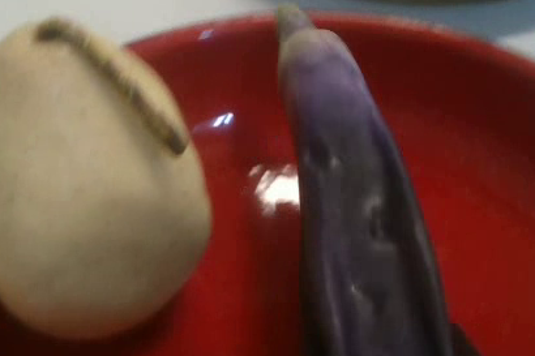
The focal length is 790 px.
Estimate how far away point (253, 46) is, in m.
0.28
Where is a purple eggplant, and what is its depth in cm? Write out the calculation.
Position in the image: (375, 305)
Opposite edges: (302, 264), (428, 238)
Apparent size = √((428 − 302)² + (264 − 238)²) = 129 px
Real size ≈ 2.9 cm
Depth = focal length × real size / apparent size = 790 × 2.9 / 129 = 17.8 cm
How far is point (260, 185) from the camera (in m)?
0.28
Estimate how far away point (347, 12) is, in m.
0.35
